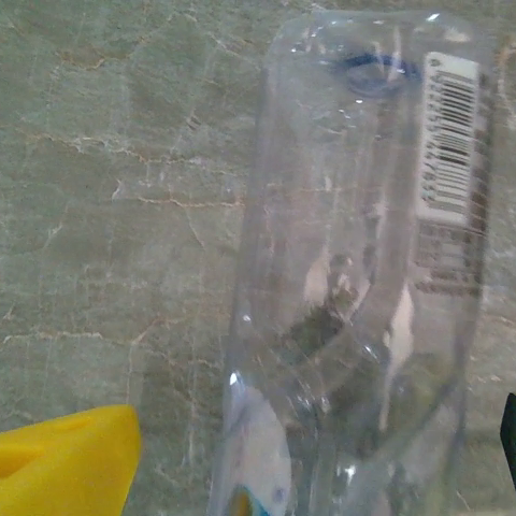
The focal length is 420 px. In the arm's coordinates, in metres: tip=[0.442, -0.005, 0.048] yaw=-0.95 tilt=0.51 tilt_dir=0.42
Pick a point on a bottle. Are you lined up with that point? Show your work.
Bottle: at (356, 305)
Going straight down, the gripper lands at: (308, 380)
Gap right in the image ≈ 0.014 m
Gap up in the image ≈ 0.022 m
Image right, in the arm's axes = (cos(yaw), sin(yaw)) = (cos(-0.95), sin(-0.95)) = (0.582, -0.813)
Image up, in the arm's axes = (-sin(yaw), cos(yaw)) = (0.813, 0.582)
Move = gap right · image right + gap up · image up = 0.014 · (0.582, -0.813) + 0.022 · (0.813, 0.582) = (0.026, 0.001) m
New position = tip + move = (0.442, -0.005) + (0.026, 0.001) = (0.468, -0.004) m
Distance to move = √(0.026² + 0.001²) = 0.026 m
Lined up (within 0.02 m)? 0.026 ≥ 0.02, so no
